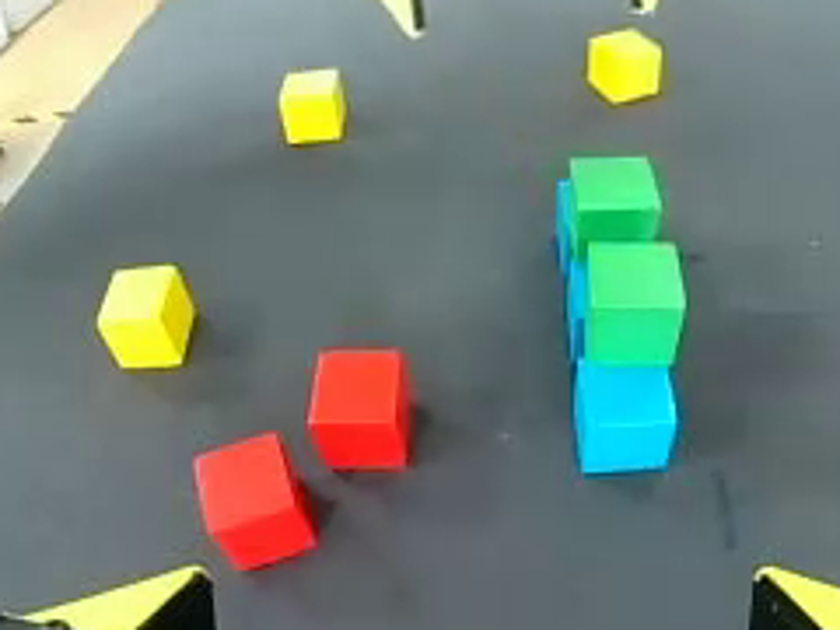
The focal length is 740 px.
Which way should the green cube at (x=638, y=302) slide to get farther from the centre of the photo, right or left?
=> Right
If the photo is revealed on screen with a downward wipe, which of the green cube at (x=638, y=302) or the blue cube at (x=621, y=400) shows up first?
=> The green cube
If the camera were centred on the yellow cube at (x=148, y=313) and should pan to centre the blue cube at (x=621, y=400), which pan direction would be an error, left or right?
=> Left
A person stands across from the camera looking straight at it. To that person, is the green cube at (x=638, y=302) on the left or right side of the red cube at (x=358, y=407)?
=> Left
